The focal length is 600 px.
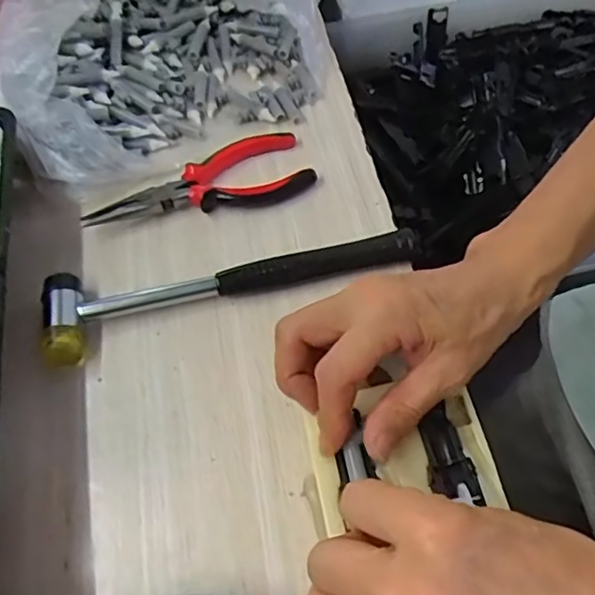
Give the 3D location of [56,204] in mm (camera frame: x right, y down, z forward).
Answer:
(-170, -65, 438)

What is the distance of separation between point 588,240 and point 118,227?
30.3 cm

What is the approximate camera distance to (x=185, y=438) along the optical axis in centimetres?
34.2

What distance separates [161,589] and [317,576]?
0.105m

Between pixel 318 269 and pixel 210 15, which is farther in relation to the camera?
pixel 210 15

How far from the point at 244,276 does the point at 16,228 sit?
183 millimetres

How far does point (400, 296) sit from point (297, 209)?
16.0 centimetres

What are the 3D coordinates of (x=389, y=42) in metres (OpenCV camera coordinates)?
(0.103, -0.283, 0.668)

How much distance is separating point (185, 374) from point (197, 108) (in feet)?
0.747

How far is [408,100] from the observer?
62.5 centimetres

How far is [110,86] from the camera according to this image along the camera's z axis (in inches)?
18.98

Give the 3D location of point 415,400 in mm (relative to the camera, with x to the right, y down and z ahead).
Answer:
(58, 50, 290)

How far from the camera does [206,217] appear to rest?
42.9 cm

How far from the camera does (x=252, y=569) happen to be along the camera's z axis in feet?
0.981

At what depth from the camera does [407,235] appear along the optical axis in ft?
1.279

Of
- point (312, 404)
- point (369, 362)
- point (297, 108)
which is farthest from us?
point (297, 108)

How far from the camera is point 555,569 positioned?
0.202m

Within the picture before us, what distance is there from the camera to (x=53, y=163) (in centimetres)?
44.0

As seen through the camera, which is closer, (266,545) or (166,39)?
(266,545)

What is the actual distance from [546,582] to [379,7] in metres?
0.610

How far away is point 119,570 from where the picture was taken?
307 mm

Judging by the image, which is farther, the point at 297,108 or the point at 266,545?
the point at 297,108

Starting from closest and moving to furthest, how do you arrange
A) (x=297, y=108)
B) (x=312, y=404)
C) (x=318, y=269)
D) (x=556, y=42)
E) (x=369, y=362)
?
(x=369, y=362), (x=312, y=404), (x=318, y=269), (x=297, y=108), (x=556, y=42)
